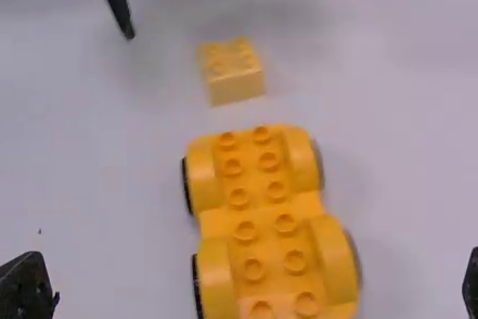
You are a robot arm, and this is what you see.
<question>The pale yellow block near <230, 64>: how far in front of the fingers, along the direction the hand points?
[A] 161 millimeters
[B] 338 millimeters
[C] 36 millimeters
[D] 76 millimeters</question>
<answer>A</answer>
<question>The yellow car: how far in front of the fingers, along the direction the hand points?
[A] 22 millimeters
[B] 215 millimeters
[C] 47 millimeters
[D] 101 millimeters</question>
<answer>C</answer>
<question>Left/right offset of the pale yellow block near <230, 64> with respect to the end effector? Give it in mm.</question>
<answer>15 millimeters to the left</answer>
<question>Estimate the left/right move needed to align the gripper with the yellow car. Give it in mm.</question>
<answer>7 millimeters to the right</answer>
